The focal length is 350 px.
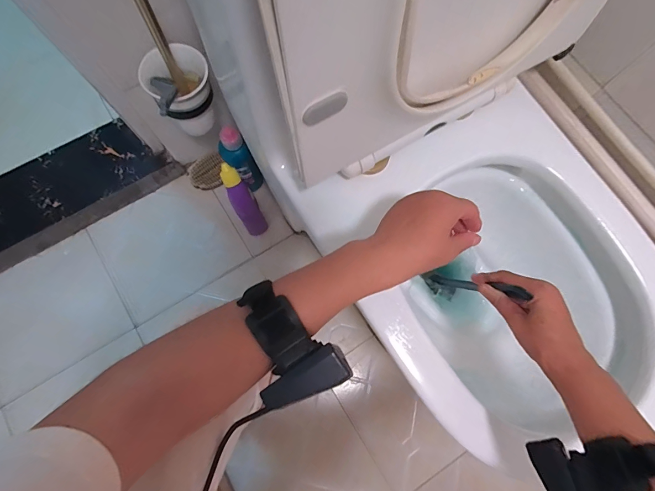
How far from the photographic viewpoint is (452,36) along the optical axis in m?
0.341

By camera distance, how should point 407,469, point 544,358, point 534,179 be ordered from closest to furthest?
point 544,358 < point 534,179 < point 407,469

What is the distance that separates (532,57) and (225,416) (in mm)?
519

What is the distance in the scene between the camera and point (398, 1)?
19.7 cm

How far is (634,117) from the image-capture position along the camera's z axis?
61.1 cm

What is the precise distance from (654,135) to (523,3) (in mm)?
463

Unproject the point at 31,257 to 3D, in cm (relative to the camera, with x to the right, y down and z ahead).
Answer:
(-64.3, 2.6, 74.8)

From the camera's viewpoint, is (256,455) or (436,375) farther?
(256,455)

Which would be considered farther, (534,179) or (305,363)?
(534,179)

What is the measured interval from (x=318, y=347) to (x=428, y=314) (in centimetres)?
35.2

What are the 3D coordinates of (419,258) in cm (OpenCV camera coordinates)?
(7.7, 1.1, 29.0)

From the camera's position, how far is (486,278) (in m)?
0.414

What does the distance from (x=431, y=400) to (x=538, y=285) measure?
0.172m

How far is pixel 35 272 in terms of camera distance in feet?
2.497

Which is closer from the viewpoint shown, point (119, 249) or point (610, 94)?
point (610, 94)

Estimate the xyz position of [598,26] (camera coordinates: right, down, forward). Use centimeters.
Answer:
(46.0, -37.1, 57.9)

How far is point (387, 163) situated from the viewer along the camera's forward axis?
0.447 meters

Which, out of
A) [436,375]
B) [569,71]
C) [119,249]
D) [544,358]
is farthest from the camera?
[119,249]

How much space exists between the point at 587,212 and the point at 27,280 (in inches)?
41.68

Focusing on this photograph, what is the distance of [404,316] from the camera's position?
415 millimetres

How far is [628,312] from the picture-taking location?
45.6 centimetres

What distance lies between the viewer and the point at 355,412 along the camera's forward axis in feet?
2.520

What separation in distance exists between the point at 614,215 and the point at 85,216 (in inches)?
37.73
